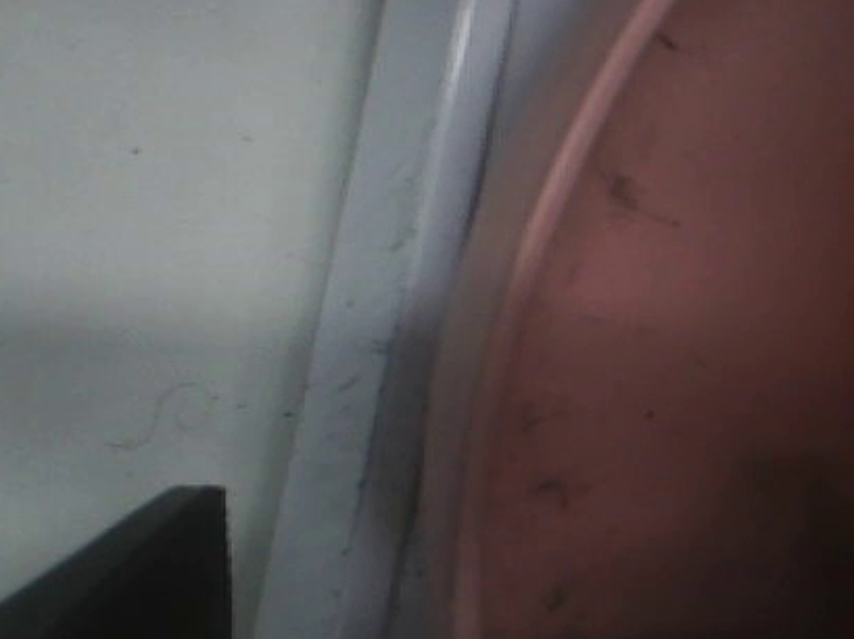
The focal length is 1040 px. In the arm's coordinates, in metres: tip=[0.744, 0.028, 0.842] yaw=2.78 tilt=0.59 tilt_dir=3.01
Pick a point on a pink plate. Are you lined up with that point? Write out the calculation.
Pink plate: pixel (667, 537)
Going straight down, the gripper lands at: (420, 449)
Gap right in the picture ≈ 0.036 m
Gap up in the picture ≈ -0.019 m
Picture right, in the arm's axes = (cos(yaw), sin(yaw)) = (cos(2.78), sin(2.78)) = (-0.935, 0.354)
Picture up, in the arm's axes = (-sin(yaw), cos(yaw)) = (-0.354, -0.935)
Move = gap right · picture right + gap up · picture up = 0.036 · (-0.935, 0.354) + (-0.019) · (-0.354, -0.935) = (-0.027, 0.031) m
New position = tip + move = (0.744, 0.028) + (-0.027, 0.031) = (0.717, 0.059) m
Length of the move = √((-0.027)² + 0.031²) = 0.041 m
Lined up (within 0.02 m)? 0.041 ≥ 0.02, so no
